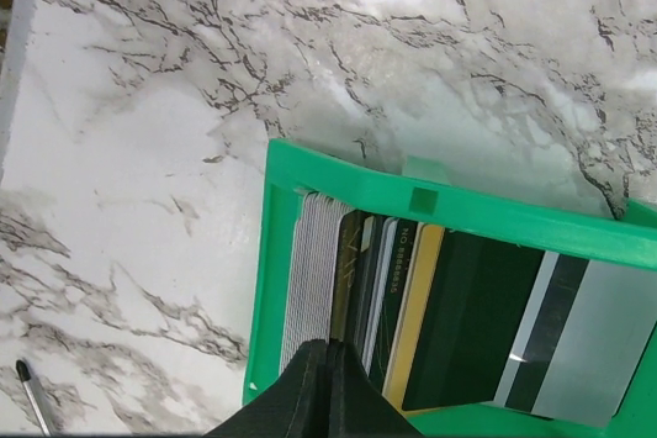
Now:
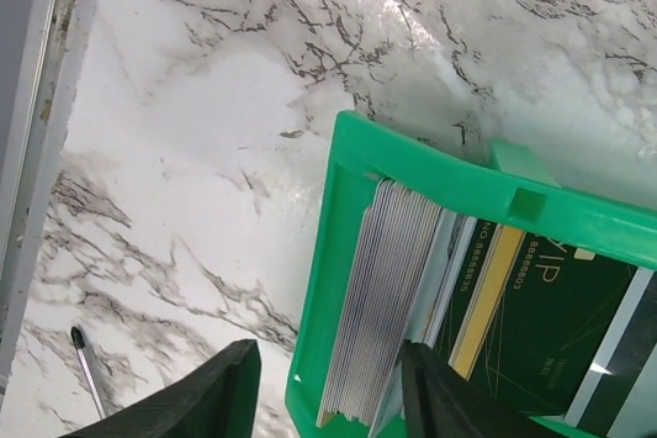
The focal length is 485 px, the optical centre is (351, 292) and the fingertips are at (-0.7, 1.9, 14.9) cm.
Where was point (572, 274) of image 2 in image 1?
[488, 267]
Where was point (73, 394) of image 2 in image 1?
[21, 429]
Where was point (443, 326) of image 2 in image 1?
[380, 326]
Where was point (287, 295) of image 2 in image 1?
[223, 308]
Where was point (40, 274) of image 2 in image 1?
out of view
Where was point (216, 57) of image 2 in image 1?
[139, 96]
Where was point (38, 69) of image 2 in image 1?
out of view
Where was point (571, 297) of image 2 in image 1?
[489, 289]
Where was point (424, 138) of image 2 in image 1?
[332, 154]
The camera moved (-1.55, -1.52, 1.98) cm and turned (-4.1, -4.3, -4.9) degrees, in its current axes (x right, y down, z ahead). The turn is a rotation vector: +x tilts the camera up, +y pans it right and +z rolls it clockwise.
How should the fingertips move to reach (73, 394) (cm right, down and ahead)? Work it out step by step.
In image 1: (21, 429)
Lens distortion: small
Without the rotation = (21, 429) rotated by (4.1, 4.3, 4.9) degrees = (68, 362)
Parallax in y = 362 - 394 = -32 px
Pixels from centre = 362 - 292 = 70 px
Depth = (focal length × move down - pixels from centre × move ahead) / parallax = (485 × (-1.52) - 70 × 1.98) / (-32) = (-737.2 - 138.6) / (-32) = -875.8 / (-32) = 27.4 cm
Right of the camera ≈ -15.9 cm
Down from the camera ≈ 5.8 cm
From the fingertips = (right, down, depth) - fingertips = (-15.9, 5.8, 27.4) - (-0.7, 1.9, 14.9) = (-15.2, 3.9, 12.5) cm
If I closed now, would that point be between the fingertips? no
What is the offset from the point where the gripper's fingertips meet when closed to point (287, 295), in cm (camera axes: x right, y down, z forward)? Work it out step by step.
In image 1: (223, 308)
Lens distortion: small
Without the rotation = (223, 308) rotated by (4.1, 4.3, 4.9) degrees = (262, 264)
Parallax in y = 264 - 295 = -31 px
Pixels from centre = 264 - 292 = -28 px
Depth = (focal length × move down - pixels from centre × move ahead) / parallax = (485 × (-1.52) - (-28) × 1.98) / (-31) = (-737.2 - (-55.44)) / (-31) = -681.76 / (-31) = 22.0 cm
Right of the camera = (x - centre x) × depth / focal length = (287 - 351) × 22.0 / 485 = -2.9 cm
Down from the camera = (y - centre y) × depth / focal length = (295 - 292) × 22.0 / 485 = 0.1 cm
From the fingertips = (right, down, depth) - fingertips = (-2.9, 0.1, 22.0) - (-0.7, 1.9, 14.9) = (-2.2, -1.8, 7.1) cm
If I closed now, would that point be between the fingertips? no
